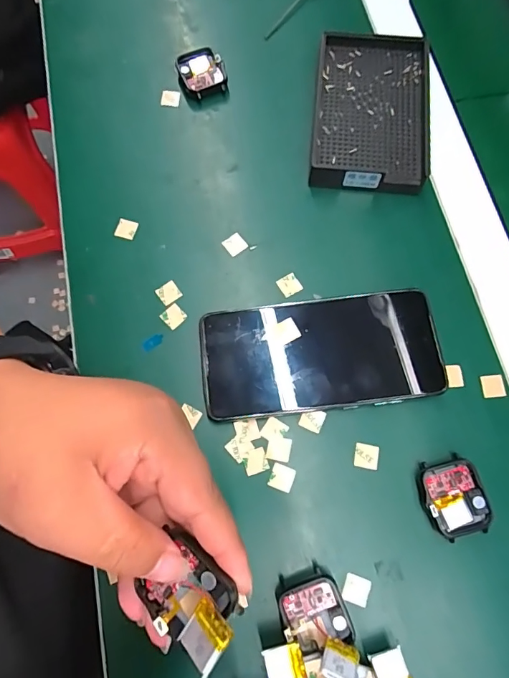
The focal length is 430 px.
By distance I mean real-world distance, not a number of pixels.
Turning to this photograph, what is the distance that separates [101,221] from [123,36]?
194 mm

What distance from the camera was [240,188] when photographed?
0.355 metres

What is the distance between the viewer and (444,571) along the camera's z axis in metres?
0.269

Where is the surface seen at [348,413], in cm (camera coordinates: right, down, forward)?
(6.5, 5.2, 29.7)

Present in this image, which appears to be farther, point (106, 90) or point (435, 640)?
point (106, 90)

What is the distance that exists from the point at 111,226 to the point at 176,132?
0.338 ft

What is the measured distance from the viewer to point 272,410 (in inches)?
11.35

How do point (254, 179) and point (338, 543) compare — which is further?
point (254, 179)

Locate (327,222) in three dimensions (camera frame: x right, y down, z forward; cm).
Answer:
(5.9, -9.4, 34.4)

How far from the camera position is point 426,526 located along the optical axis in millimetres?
273

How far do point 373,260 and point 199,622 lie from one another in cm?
26.4

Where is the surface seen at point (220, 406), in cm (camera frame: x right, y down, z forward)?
(-2.3, 4.6, 28.9)

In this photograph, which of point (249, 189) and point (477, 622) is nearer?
point (477, 622)

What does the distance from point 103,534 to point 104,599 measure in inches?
5.40

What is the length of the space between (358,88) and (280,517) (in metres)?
0.342

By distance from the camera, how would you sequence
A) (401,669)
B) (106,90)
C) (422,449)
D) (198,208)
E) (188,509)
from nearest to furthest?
(188,509)
(401,669)
(422,449)
(198,208)
(106,90)

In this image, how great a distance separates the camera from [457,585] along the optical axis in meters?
0.269

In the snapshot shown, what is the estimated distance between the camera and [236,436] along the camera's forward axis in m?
0.294

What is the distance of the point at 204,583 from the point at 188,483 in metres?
0.045

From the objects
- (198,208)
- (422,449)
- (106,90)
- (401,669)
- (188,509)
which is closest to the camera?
(188,509)

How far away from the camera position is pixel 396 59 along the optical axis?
36.3 centimetres

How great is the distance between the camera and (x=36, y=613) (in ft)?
0.786

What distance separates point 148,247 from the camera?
33.5 centimetres
